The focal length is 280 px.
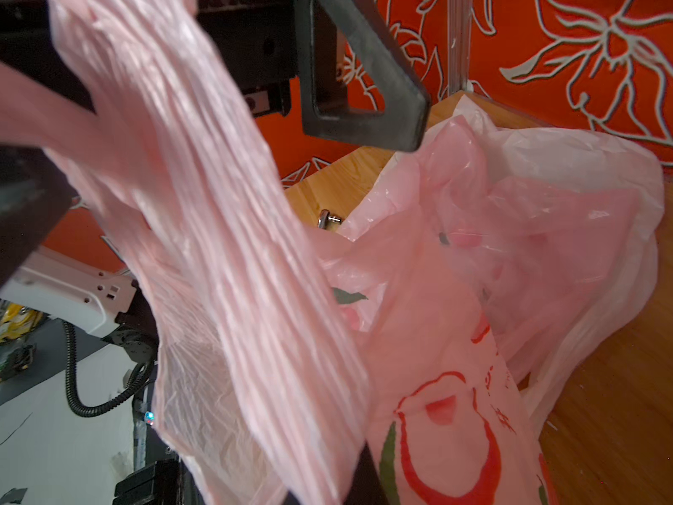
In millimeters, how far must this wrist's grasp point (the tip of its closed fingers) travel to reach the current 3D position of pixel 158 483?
394

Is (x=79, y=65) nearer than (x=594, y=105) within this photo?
Yes

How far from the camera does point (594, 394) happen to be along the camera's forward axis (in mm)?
298

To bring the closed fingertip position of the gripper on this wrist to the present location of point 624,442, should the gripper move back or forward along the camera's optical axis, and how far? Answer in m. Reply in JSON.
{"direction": "forward", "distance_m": 0.176}

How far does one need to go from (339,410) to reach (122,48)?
8.8 cm

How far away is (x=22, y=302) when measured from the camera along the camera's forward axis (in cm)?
30.9

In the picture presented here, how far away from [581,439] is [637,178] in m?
0.31

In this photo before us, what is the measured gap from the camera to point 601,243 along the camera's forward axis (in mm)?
331

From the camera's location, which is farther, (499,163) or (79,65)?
(499,163)

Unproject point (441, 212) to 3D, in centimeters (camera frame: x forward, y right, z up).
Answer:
(44.8, 16.6, 6.0)

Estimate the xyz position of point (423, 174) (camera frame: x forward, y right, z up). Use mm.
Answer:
(441, 137, 114)

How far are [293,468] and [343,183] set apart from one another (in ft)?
1.95

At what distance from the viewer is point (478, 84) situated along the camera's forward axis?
682mm

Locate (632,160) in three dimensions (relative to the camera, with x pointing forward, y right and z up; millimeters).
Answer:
(383, 404, 117)

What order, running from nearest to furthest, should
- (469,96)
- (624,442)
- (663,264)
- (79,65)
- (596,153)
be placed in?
(79,65) → (624,442) → (663,264) → (596,153) → (469,96)

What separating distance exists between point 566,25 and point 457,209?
13.63 inches

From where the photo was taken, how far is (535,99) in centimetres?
57.0

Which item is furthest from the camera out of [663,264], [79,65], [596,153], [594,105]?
[594,105]

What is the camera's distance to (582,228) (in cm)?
34.7

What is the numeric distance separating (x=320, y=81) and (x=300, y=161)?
0.60 metres

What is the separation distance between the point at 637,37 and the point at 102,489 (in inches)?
37.31

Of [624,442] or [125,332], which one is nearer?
[624,442]

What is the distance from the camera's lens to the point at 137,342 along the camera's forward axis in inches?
14.85

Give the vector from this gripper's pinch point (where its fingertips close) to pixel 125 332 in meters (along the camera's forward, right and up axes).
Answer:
(0.268, -0.271, -0.047)

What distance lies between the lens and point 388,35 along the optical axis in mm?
88

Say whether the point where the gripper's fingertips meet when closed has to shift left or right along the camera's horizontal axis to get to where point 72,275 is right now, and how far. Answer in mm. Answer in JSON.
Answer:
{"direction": "left", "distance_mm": 305}

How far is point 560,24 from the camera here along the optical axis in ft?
1.54
